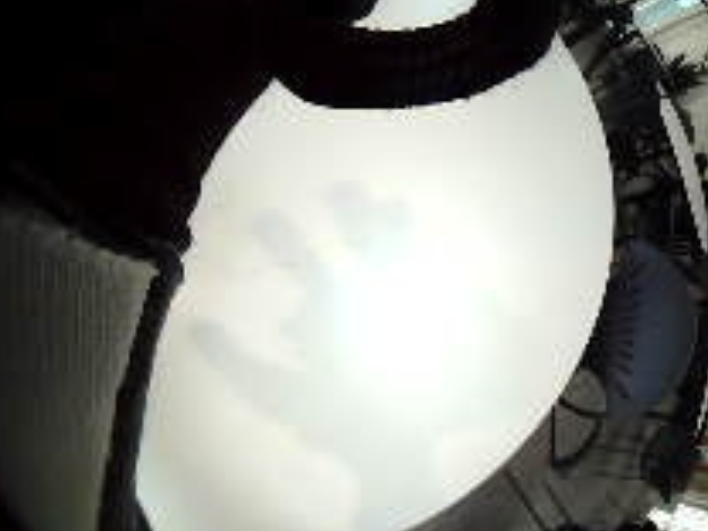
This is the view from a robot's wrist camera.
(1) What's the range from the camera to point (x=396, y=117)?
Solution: Estimated at 203 mm.
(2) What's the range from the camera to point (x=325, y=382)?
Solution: Estimated at 178 mm.
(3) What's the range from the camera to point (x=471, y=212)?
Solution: Estimated at 218 mm.
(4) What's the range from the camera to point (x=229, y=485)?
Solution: Estimated at 151 mm.
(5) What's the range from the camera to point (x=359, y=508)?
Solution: Estimated at 159 mm.
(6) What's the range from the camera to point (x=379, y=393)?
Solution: Estimated at 183 mm.
